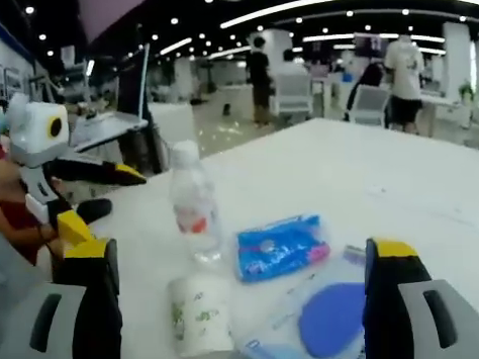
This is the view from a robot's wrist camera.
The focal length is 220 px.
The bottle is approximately 52 mm in width.
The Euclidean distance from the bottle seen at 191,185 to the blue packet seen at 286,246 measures 156 mm.
